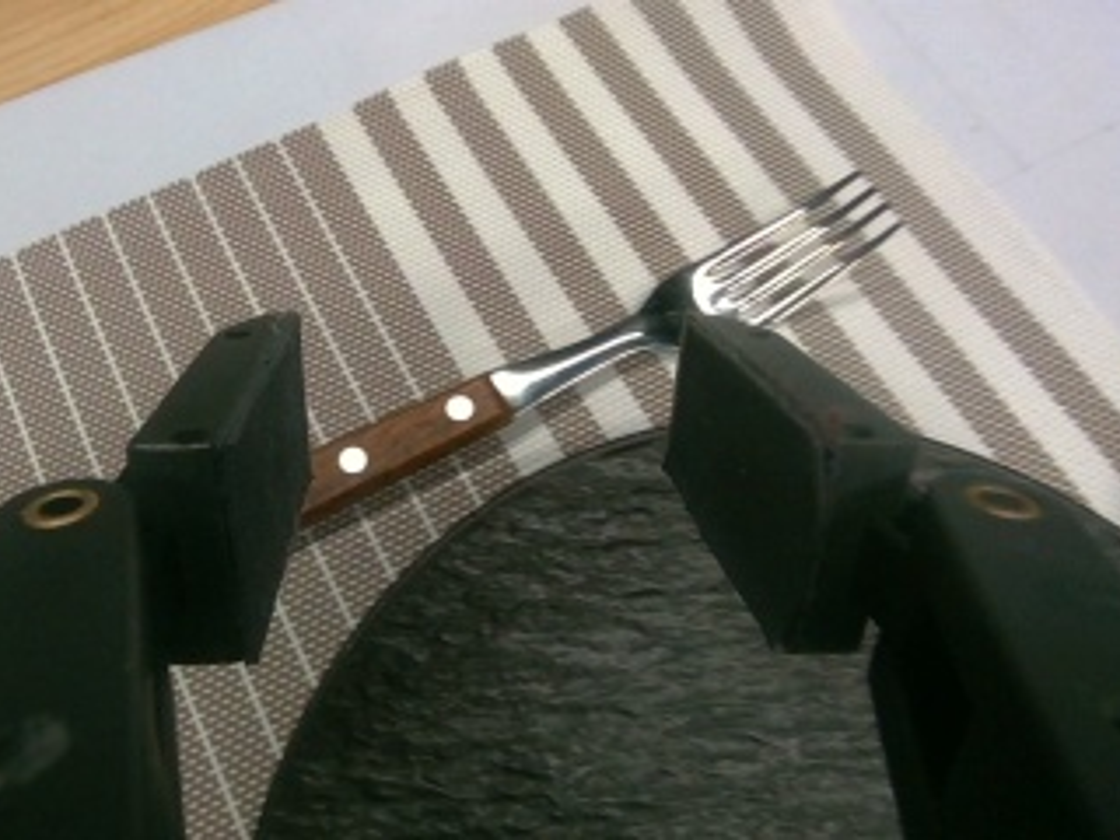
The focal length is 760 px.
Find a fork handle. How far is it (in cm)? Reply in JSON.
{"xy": [365, 460], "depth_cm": 20.7}
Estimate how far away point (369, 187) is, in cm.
25.4
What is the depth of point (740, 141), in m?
0.272
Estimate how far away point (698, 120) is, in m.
0.276
